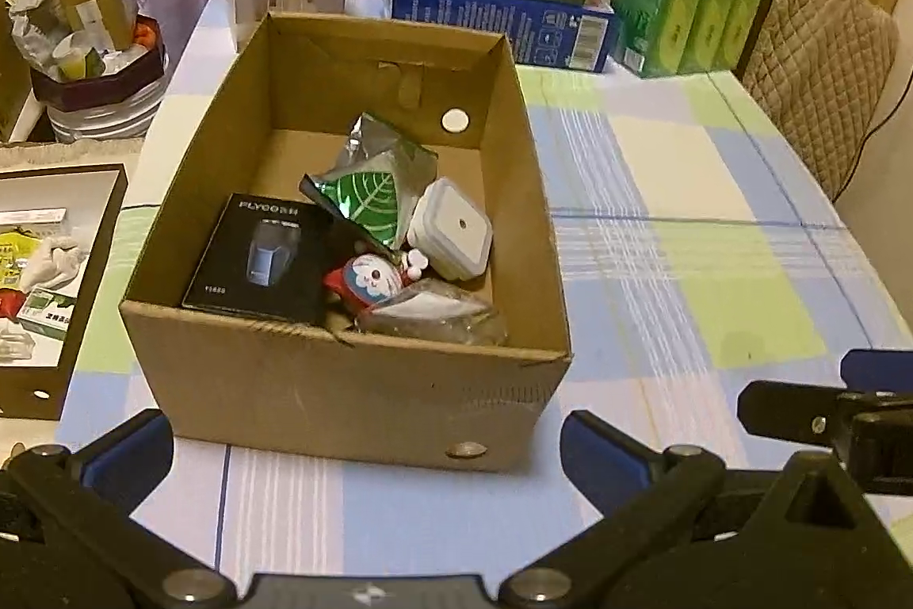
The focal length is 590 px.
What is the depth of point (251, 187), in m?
0.501
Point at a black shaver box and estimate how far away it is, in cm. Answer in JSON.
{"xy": [257, 258], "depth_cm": 38.0}
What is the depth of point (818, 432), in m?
0.138
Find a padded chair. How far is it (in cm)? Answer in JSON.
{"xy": [820, 47], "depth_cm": 76.1}
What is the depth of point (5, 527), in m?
0.079
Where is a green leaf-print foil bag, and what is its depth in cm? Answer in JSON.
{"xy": [372, 186], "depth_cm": 42.0}
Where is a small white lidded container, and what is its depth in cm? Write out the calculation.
Pixel: (452, 230)
Opposite edges: (418, 200), (486, 270)
Size in pixels = √((486 - 418)² + (270 - 200)²) = 98 px
Physical size ≈ 7.2 cm
Distance from the camera = focal length × physical size / size in pixels = 590 × 7.2 / 98 = 43.3 cm
